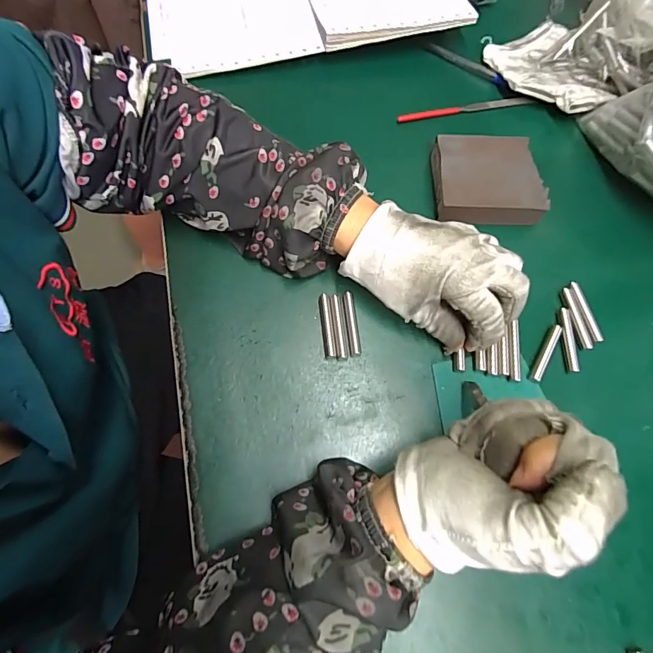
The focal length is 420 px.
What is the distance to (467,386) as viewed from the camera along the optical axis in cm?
28.8

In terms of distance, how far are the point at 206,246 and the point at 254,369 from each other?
0.348ft

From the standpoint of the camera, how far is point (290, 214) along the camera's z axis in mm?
270

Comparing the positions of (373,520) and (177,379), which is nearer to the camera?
(373,520)

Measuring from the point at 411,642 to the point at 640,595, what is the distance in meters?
0.14

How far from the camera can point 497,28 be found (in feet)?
1.36

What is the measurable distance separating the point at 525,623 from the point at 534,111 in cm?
40.5

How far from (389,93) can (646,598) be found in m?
0.43

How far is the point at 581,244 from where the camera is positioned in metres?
0.41

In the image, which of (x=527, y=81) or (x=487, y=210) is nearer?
(x=487, y=210)

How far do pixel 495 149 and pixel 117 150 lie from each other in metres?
0.28

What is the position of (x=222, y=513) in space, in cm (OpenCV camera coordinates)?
(-6.5, 11.6, 26.0)

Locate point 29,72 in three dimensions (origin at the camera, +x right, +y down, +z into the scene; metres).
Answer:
(-0.158, -0.135, 0.222)

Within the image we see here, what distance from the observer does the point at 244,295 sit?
0.31 meters

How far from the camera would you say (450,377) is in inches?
11.56

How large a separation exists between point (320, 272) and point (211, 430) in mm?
137

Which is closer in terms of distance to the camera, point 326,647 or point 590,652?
point 326,647

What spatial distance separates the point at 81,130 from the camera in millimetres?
244

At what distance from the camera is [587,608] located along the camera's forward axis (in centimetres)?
25.1

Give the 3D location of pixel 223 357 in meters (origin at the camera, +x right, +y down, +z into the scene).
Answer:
(-0.072, 0.022, 0.293)

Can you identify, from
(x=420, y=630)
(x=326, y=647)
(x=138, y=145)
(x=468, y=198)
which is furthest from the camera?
(x=468, y=198)

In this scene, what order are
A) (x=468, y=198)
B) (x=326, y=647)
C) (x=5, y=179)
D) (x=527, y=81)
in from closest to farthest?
(x=326, y=647) → (x=5, y=179) → (x=468, y=198) → (x=527, y=81)

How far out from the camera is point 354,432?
0.28 metres
